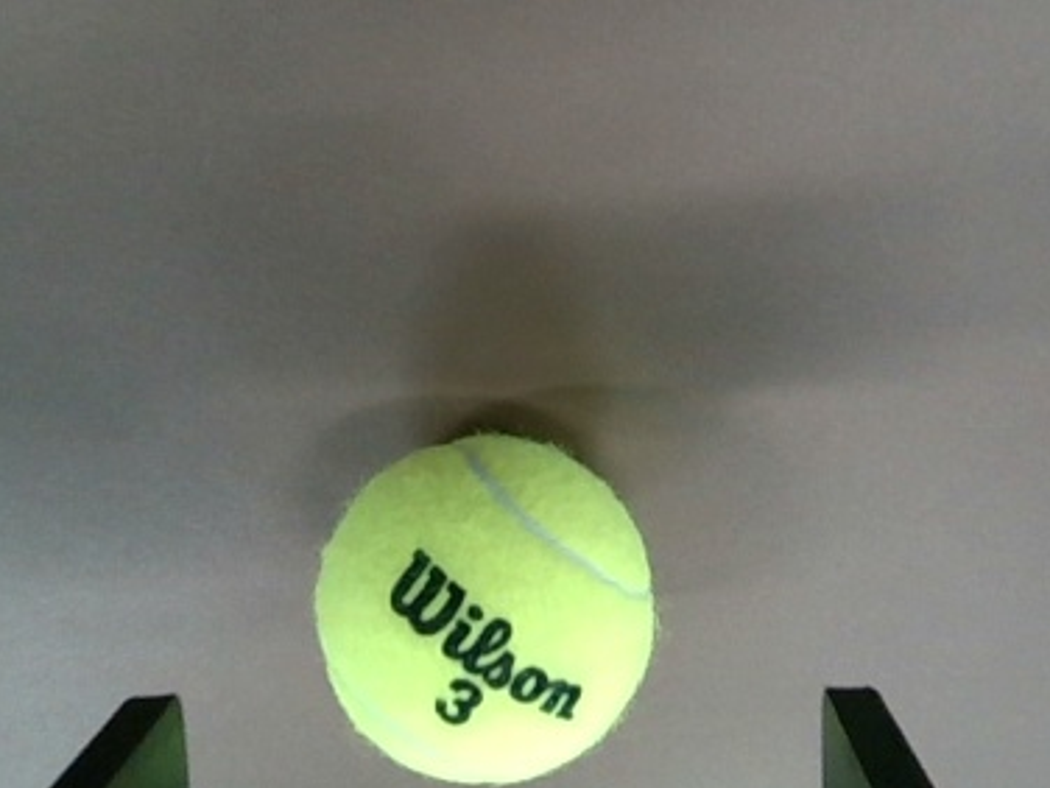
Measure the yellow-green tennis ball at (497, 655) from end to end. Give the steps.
Physical size ≈ 6.3 cm
Opposite edges: (445, 444), (528, 777)
Apparent size = √((528 − 445)² + (777 − 444)²) = 343 px
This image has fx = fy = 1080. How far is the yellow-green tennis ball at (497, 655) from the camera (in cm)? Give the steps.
Distance = focal length × physical size ÷ apparent size = 1080 × 6.3 ÷ 343 = 19.8 cm
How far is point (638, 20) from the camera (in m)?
0.18
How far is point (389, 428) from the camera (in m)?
0.24
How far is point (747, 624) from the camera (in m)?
0.27
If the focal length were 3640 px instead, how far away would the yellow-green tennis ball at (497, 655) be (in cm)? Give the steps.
Distance = focal length × physical size ÷ apparent size = 3640 × 6.3 ÷ 343 = 66.9 cm
